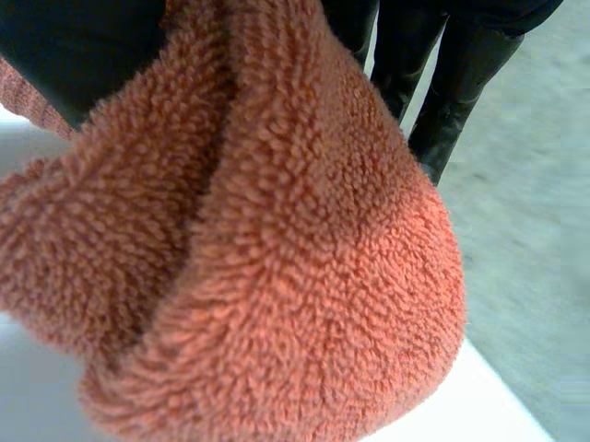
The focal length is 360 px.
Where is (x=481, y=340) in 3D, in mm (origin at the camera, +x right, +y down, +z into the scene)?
(270, 174, 512)

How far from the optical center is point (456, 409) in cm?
31.6

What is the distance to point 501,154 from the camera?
0.504 m

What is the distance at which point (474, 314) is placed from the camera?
1.698 feet

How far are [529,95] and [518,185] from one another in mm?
123

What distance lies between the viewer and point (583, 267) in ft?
1.502

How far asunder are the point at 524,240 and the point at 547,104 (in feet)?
0.605

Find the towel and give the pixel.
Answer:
[276,276]

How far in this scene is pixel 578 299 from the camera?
0.459 metres

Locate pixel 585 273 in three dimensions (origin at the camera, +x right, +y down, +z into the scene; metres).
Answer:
(0.373, 0.070, 0.456)

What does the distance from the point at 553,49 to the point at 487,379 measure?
0.439 meters

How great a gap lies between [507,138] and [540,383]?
33.3 centimetres

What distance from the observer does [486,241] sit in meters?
0.511

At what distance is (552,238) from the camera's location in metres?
0.473

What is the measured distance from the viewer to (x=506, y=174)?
501 mm
